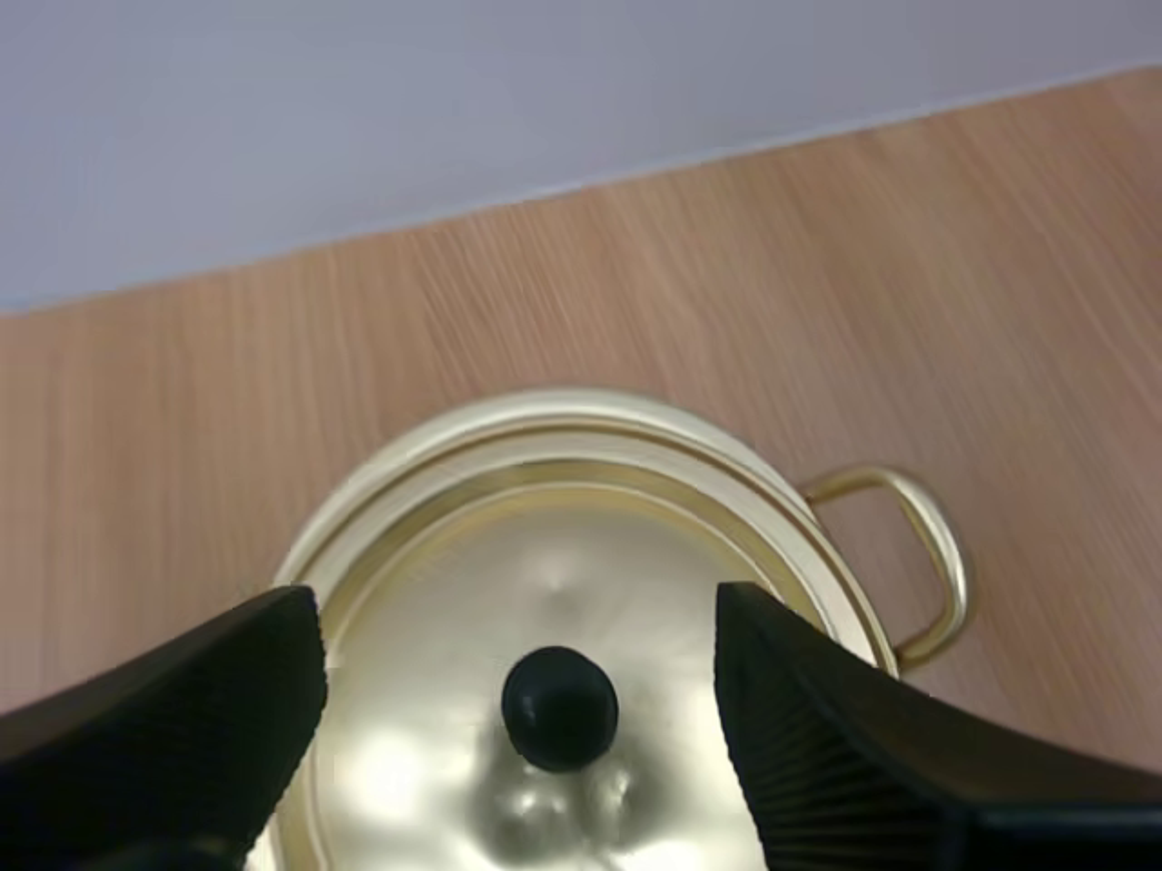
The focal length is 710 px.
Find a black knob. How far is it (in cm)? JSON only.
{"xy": [558, 706], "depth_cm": 14.9}
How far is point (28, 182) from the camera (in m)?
0.254
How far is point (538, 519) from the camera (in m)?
0.204
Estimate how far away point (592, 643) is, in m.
0.184
